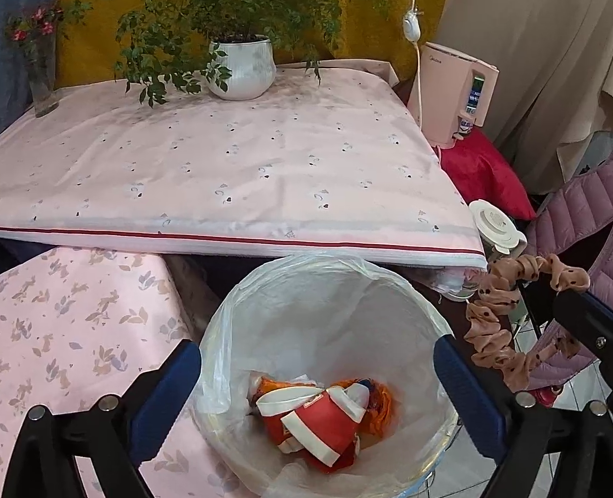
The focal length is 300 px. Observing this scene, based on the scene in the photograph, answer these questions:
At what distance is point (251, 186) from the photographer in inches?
14.74

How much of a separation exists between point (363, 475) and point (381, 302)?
19.6 centimetres

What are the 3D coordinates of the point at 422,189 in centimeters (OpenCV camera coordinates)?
(17.1, -8.8, 41.1)

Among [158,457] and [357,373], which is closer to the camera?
[158,457]

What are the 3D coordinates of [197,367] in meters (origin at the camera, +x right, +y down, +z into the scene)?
(-0.043, 0.046, 0.105)

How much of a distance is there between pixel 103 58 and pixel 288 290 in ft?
3.419

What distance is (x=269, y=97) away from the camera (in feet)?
1.972

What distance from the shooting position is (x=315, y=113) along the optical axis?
1.817ft

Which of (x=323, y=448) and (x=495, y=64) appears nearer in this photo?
(x=323, y=448)

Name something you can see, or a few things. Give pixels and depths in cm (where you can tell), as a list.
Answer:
- floral pink cover (24, 350)
- potted plant (244, 67): 51.7 cm
- clear plastic bag (313, 297)
- flower vase (42, 83)
- pink cloth (216, 171): 39.6 cm

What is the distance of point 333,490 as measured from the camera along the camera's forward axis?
7.60 inches

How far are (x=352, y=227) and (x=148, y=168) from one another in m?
0.315

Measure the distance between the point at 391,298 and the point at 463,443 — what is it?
910 millimetres

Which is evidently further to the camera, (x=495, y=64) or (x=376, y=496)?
(x=495, y=64)

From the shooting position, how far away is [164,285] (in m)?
0.311

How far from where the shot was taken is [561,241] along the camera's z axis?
0.519 meters

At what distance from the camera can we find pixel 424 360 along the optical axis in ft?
0.980

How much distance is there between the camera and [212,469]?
18.5cm
